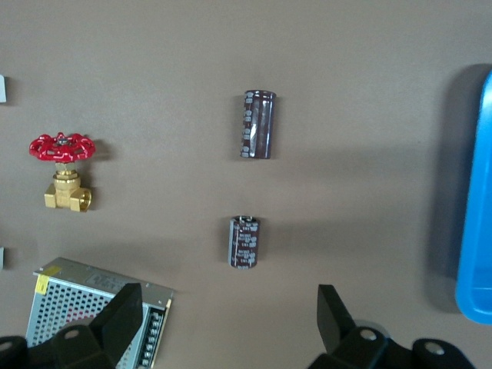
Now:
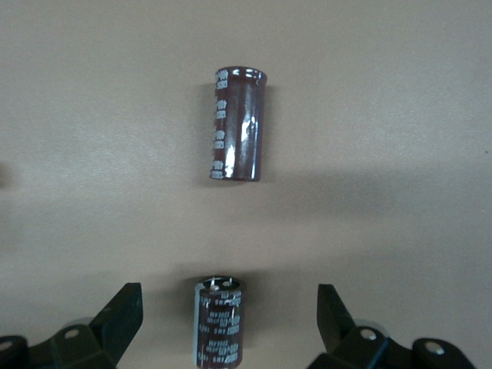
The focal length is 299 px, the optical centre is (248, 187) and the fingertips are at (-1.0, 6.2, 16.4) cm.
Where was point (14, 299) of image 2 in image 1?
[121, 226]
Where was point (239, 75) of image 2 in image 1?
[259, 96]
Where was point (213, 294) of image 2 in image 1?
[241, 224]
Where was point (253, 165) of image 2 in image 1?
[266, 149]
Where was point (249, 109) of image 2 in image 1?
[265, 116]
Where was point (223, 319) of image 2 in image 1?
[247, 238]
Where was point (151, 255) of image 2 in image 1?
[201, 202]
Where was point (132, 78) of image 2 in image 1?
[191, 92]
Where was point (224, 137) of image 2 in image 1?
[250, 133]
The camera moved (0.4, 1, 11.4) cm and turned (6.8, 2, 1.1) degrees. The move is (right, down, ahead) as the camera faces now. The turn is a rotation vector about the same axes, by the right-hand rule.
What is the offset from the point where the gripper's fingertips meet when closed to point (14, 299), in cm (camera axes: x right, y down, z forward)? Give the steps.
Match in image 1: (121, 226)
Lens distortion: small
With the camera's turn undone = (121, 226) rotated by (-6.8, -2, -1.1) degrees = (106, 266)
Shift in x = 106 - 14 = 92 px
Pixels from centre = 106 - 248 = -142 px
Depth = (focal length * move right - pixels from centre * move ahead) / shift = (299 * 0.4 - (-142) * 11.4) / 92 = (119.6 - (-1618.8)) / 92 = 1738.4 / 92 = 18.9 cm
Right of the camera = (x - centre x) * depth / focal length = (14 - 248) * 18.9 / 299 = -14.8 cm
Down from the camera = (y - centre y) * depth / focal length = (299 - 187) * 18.9 / 299 = 7.1 cm
From the fingertips = (right, down, depth) - fingertips = (-14.8, 7.1, 18.9) - (-1.0, 6.2, 16.4) = (-13.8, 0.9, 2.5) cm
Between the fingers? no
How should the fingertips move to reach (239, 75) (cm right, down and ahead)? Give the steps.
Match in image 1: (259, 96)
Lens distortion: small
With the camera's turn undone = (259, 96) rotated by (-6.8, -2, -1.1) degrees = (247, 134)
Shift in y = 134 - 75 = 59 px
Pixels from centre = 134 - 187 = -53 px
Depth = (focal length * move down - pixels from centre * move ahead) / shift = (299 * 1 - (-53) * 11.4) / 59 = (299 - (-604.2)) / 59 = 903.2 / 59 = 15.3 cm
Right of the camera = (x - centre x) * depth / focal length = (239 - 248) * 15.3 / 299 = -0.5 cm
Down from the camera = (y - centre y) * depth / focal length = (75 - 187) * 15.3 / 299 = -5.7 cm
From the fingertips = (right, down, depth) - fingertips = (-0.5, -5.7, 15.3) - (-1.0, 6.2, 16.4) = (0.5, -11.9, -1.1) cm
Between the fingers? no
